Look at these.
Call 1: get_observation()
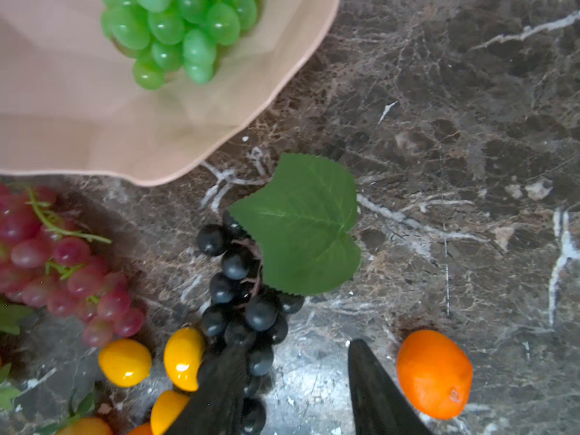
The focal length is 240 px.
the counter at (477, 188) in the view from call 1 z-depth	16.0 centimetres
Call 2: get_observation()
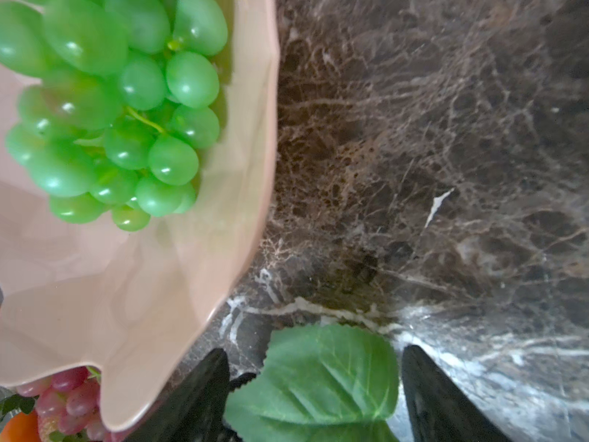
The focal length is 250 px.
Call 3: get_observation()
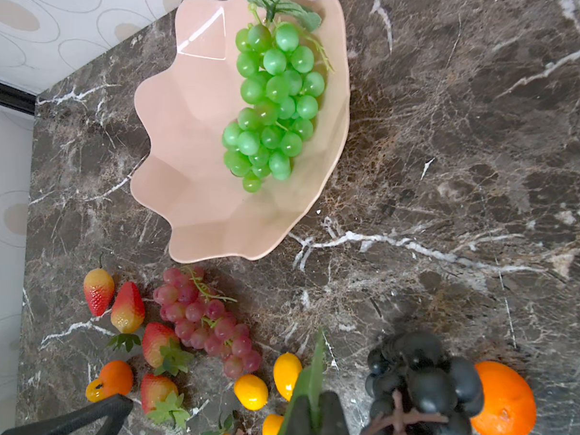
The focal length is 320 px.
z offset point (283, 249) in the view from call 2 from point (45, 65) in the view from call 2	5.5 centimetres
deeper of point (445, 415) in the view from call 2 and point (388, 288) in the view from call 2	point (388, 288) in the view from call 2
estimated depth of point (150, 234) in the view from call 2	16.1 centimetres
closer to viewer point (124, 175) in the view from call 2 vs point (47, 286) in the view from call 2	point (124, 175) in the view from call 2
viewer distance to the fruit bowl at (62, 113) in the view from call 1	15.5 centimetres
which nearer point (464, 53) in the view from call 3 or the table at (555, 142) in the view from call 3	the table at (555, 142) in the view from call 3
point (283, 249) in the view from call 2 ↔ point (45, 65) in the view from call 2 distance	10.7 centimetres
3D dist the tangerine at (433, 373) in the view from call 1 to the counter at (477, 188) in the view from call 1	11.3 centimetres
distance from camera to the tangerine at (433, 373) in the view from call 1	13.7 centimetres
